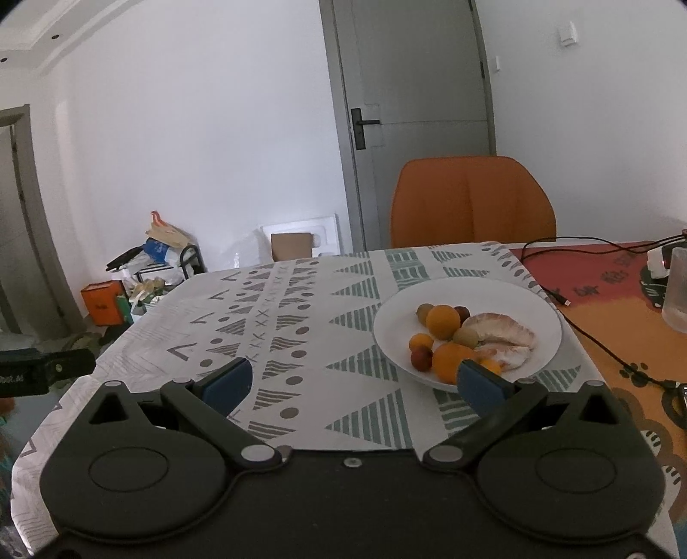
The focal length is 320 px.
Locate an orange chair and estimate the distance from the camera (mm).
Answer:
[472,202], 844 mm

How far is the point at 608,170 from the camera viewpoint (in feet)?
2.360

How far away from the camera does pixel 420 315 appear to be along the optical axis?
0.375 m

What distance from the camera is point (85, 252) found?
1.938 m

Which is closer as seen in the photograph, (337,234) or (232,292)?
(232,292)

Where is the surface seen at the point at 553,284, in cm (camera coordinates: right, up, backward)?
(31.8, 0.2, -44.3)

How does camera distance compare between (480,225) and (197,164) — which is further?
(197,164)

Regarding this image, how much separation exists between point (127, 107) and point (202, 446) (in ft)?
7.886

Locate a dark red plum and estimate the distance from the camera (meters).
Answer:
(422, 359), 0.305 meters

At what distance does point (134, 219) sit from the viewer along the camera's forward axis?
1.828 metres

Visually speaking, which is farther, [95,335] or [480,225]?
[95,335]

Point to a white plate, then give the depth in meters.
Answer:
(528, 301), 0.345 meters

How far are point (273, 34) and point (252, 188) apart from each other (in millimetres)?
945

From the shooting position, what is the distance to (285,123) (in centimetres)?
159.5

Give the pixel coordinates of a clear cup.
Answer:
(679, 293)

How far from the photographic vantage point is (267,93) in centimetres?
151.9

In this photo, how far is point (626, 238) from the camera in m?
0.696

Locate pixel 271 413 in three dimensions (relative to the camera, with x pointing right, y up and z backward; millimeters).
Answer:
(-81, -126, -289)

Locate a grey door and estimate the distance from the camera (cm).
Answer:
(412, 108), 153.2 cm

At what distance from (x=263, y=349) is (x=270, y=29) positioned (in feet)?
6.014

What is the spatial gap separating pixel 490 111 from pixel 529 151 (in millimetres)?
451

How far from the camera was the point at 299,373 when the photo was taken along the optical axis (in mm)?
342
